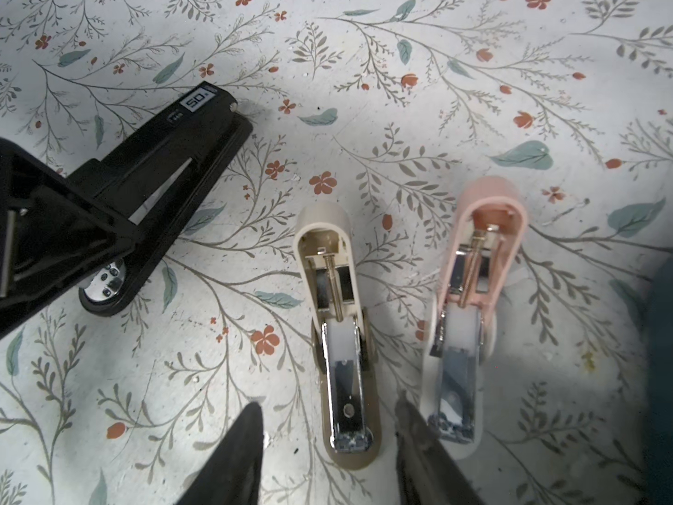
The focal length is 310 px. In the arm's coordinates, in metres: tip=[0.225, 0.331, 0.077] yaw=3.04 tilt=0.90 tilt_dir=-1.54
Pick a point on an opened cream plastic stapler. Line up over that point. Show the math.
Opened cream plastic stapler: pixel (335, 308)
Where the gripper would land: (344, 410)
Offset right in the picture: about -0.001 m
Offset up in the picture: about 0.040 m
Picture right, in the arm's axes = (cos(yaw), sin(yaw)) = (cos(3.04), sin(3.04)) = (-0.995, 0.101)
Picture up, in the arm's axes = (-sin(yaw), cos(yaw)) = (-0.101, -0.995)
Move = offset right * picture right + offset up * picture up = -0.001 * (-0.995, 0.101) + 0.040 * (-0.101, -0.995) = (-0.003, -0.040) m
Target = tip + move = (0.225, 0.331) + (-0.003, -0.040) = (0.222, 0.291) m
Length of the move = sqrt((-0.003)^2 + (-0.040)^2) = 0.040 m
Already lined up (within 0.02 m)? 0.040 >= 0.02, so no
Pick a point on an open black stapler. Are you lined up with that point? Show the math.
Open black stapler: pixel (171, 165)
Where the gripper would land: (344, 410)
Offset right in the picture: about -0.095 m
Offset up in the picture: about 0.120 m
Picture right, in the arm's axes = (cos(yaw), sin(yaw)) = (cos(3.04), sin(3.04)) = (-0.995, 0.101)
Picture up, in the arm's axes = (-sin(yaw), cos(yaw)) = (-0.101, -0.995)
Move = offset right * picture right + offset up * picture up = -0.095 * (-0.995, 0.101) + 0.120 * (-0.101, -0.995) = (0.082, -0.129) m
Target = tip + move = (0.225, 0.331) + (0.082, -0.129) = (0.307, 0.202) m
Length of the move = sqrt(0.082^2 + (-0.129)^2) = 0.153 m
Lined up (within 0.02 m)? 0.153 >= 0.02, so no
